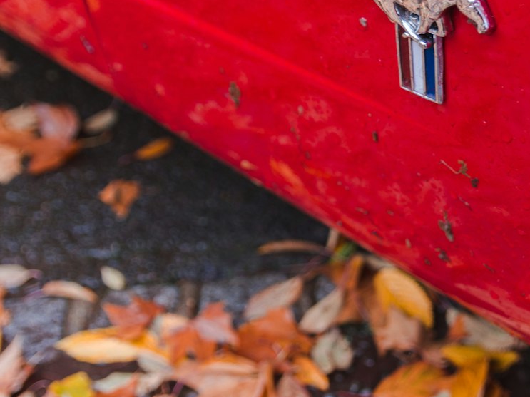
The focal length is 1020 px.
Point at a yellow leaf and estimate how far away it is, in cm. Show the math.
Position in the image: (107, 346)
Edges: (55, 346), (165, 354)
Size in the image = √((165 - 55)² + (354 - 346)²) = 110 px
Actual size ≈ 7.8 cm
Depth = focal length · actual size / size in the image = 1020 · 7.8 / 110 = 72.3 cm
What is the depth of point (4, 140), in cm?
90.0
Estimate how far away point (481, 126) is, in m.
0.475
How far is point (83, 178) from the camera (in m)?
0.862
